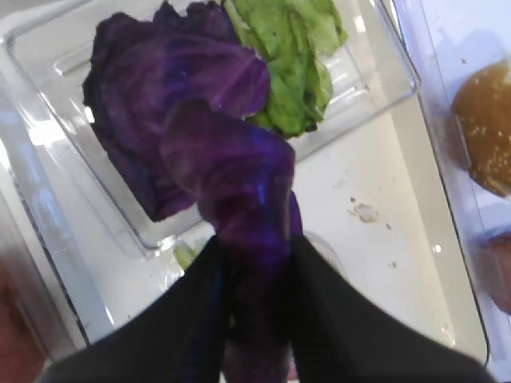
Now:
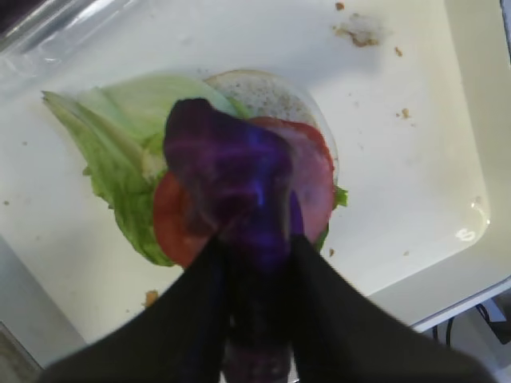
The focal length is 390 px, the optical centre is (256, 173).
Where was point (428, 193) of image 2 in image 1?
[413, 322]
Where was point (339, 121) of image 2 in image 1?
[352, 270]
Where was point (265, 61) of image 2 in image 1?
[307, 231]
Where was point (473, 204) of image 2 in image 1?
[443, 329]
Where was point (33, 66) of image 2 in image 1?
[169, 231]
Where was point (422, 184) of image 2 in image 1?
[409, 316]
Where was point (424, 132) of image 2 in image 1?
[408, 279]
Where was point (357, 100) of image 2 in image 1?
[364, 256]
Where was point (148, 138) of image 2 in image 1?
hidden
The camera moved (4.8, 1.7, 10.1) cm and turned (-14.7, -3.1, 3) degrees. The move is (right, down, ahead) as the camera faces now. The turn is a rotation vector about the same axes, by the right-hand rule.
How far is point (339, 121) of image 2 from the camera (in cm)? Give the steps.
In image 1: (352, 270)
Lens distortion: small
With the camera's turn undone = (352, 270) rotated by (14.7, 3.1, -3) degrees = (374, 163)
Shift in y = 163 - 121 = 42 px
Pixels from centre = 163 - 173 = -10 px
Depth = (focal length * move down - pixels from centre * move ahead) / shift = (390 * 1.7 - (-10) * 10.1) / 42 = (663 - (-101)) / 42 = 764 / 42 = 18.2 cm
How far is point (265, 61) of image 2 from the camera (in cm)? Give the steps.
In image 1: (307, 231)
Lens distortion: small
With the camera's turn undone = (307, 231) rotated by (14.7, 3.1, -3) degrees = (329, 127)
Shift in y = 127 - 61 = 66 px
Pixels from centre = 127 - 173 = -46 px
Depth = (focal length * move down - pixels from centre * move ahead) / shift = (390 * 1.7 - (-46) * 10.1) / 66 = (663 - (-464.6)) / 66 = 1127.6 / 66 = 17.1 cm
